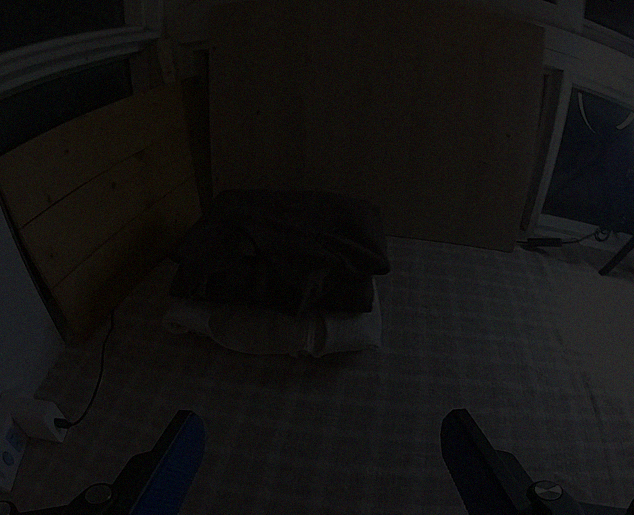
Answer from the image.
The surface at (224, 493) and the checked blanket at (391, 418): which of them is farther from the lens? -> checked blanket at (391, 418)
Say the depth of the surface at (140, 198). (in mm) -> 556
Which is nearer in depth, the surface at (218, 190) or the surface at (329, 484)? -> surface at (329, 484)
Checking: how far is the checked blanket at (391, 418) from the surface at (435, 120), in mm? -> 459
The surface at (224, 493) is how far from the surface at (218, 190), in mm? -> 535
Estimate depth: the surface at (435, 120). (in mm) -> 570
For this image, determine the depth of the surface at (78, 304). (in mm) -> 445
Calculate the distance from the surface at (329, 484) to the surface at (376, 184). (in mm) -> 478
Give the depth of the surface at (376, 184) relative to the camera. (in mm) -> 635
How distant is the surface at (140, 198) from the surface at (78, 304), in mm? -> 196
